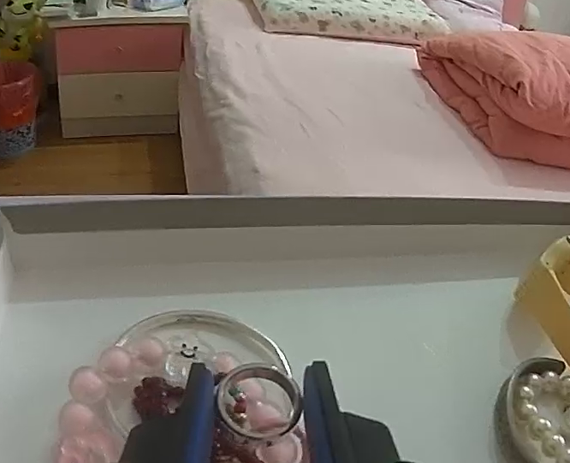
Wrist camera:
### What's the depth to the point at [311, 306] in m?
~0.2 m

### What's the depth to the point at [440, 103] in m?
~1.3 m

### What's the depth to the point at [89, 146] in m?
~1.7 m

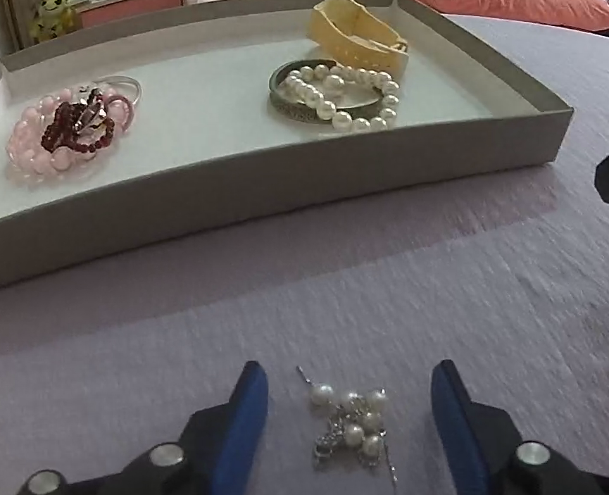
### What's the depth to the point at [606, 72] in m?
~0.3 m

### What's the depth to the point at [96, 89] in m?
~0.2 m

